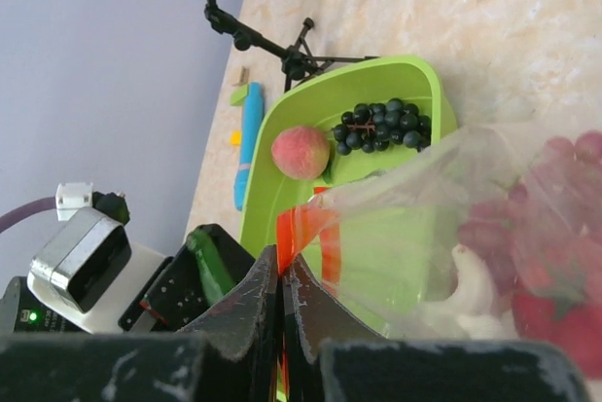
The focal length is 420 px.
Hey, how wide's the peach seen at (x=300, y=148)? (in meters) The peach seen at (x=300, y=148): about 0.074 meters.
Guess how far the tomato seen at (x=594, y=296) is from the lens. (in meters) Depth: 0.271 meters.
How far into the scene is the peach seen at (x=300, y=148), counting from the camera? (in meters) 0.526 meters or so.
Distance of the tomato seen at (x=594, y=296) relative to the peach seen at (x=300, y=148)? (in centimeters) ~34.0 centimeters
